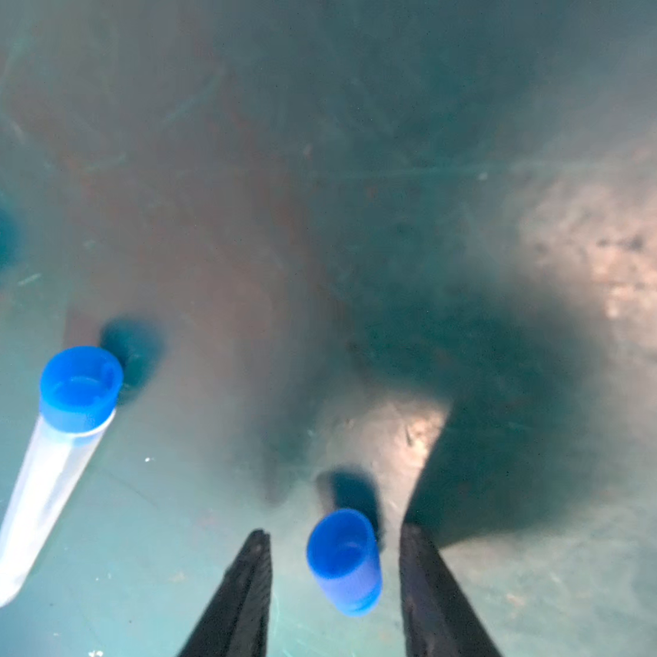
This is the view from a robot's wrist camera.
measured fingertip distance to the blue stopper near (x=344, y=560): 0.8 cm
